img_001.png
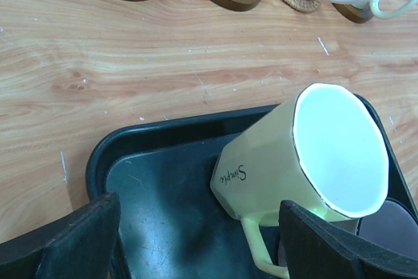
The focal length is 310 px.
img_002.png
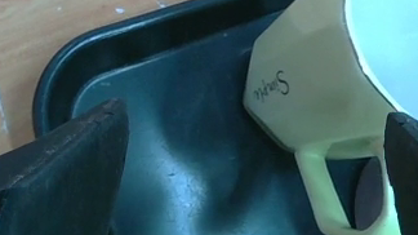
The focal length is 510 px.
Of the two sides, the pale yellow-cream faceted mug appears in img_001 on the right.
